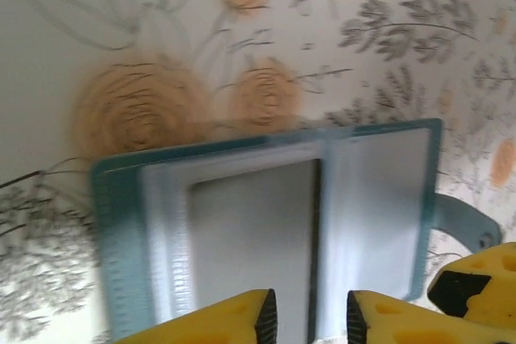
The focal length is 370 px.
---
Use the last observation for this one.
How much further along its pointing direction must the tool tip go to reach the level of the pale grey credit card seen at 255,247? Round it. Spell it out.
Four centimetres.
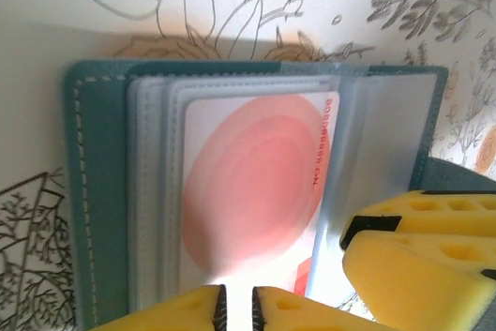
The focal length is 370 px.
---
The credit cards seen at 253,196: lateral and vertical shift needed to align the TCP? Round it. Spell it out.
Right zero centimetres, up two centimetres.
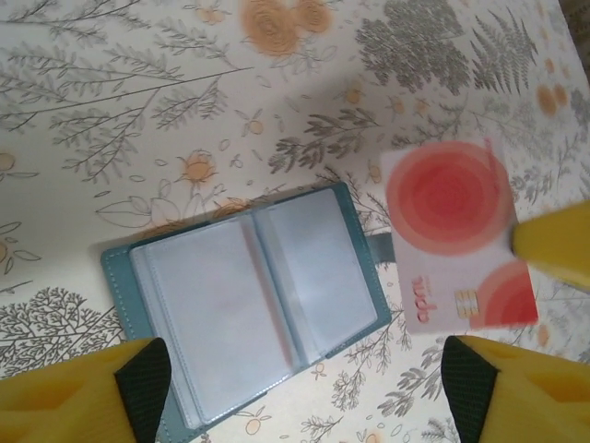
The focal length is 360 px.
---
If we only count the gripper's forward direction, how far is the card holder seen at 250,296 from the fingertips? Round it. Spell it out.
Nine centimetres.
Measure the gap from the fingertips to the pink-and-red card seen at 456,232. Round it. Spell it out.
Ten centimetres.
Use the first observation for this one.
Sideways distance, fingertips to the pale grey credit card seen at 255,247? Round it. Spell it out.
Left two centimetres.
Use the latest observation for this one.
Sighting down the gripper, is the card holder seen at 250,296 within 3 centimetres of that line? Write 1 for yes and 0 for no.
0
